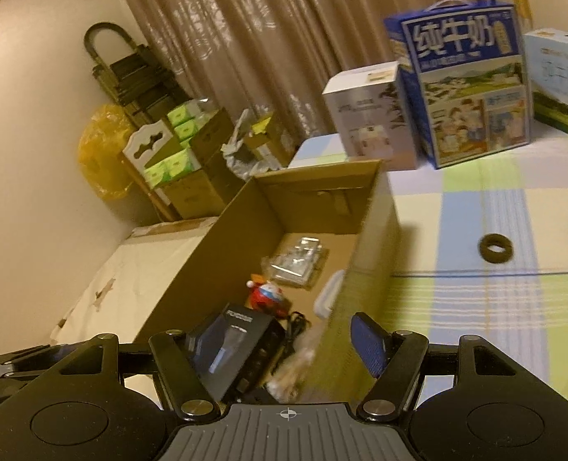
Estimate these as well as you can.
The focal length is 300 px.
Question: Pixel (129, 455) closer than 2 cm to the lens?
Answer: no

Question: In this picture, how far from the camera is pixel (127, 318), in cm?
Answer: Pixel (127, 318) sits about 106.5 cm away.

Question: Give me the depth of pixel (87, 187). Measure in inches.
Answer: Its depth is about 56.1 in.

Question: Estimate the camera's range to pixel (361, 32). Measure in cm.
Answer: Somewhere near 124.8 cm.

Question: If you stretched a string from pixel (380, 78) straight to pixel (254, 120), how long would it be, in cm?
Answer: That's roughly 92.0 cm.

